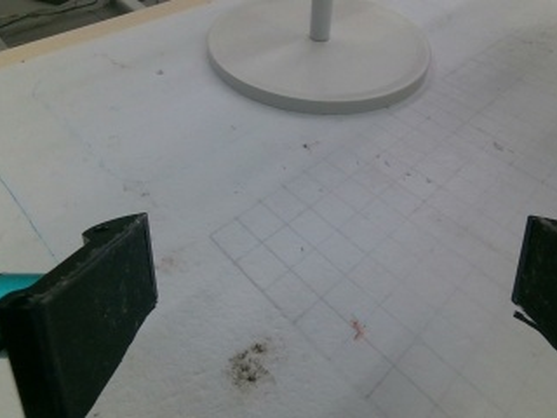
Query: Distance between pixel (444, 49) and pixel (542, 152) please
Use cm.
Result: Around 15.5 cm, point to point.
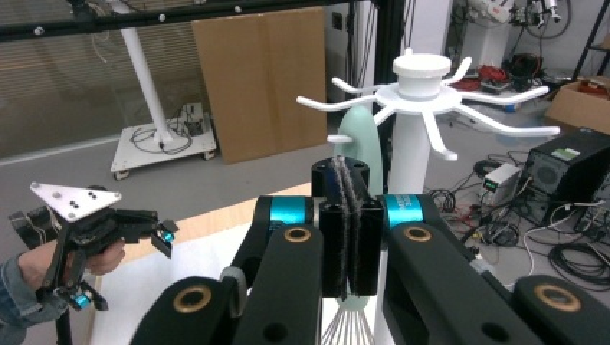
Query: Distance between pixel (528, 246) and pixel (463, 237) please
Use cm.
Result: Around 26.7 cm, point to point.
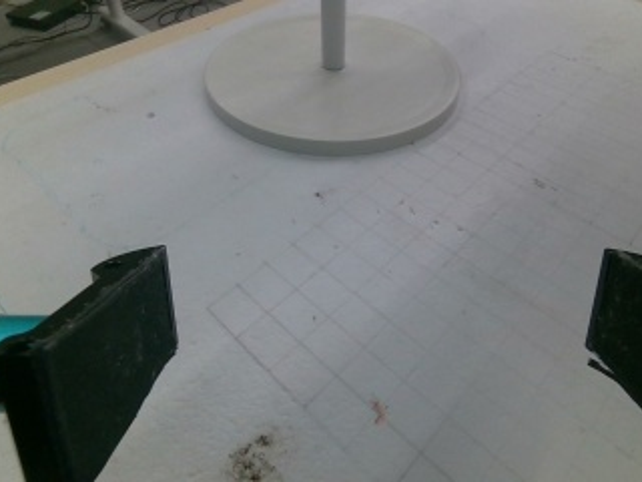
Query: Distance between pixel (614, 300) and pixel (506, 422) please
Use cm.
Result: Around 13.4 cm, point to point.
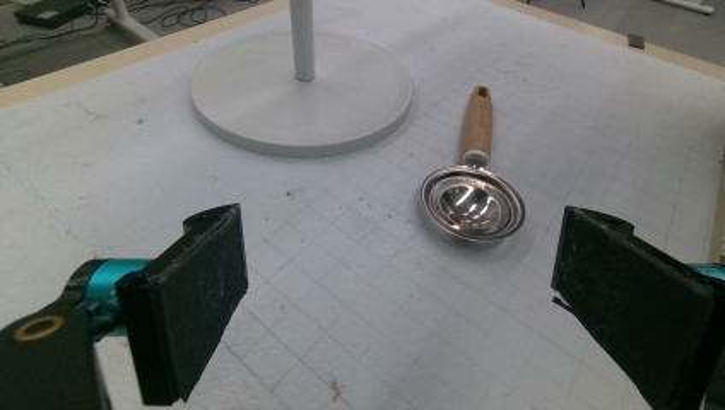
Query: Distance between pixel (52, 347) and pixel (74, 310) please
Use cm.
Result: Around 1.0 cm, point to point.
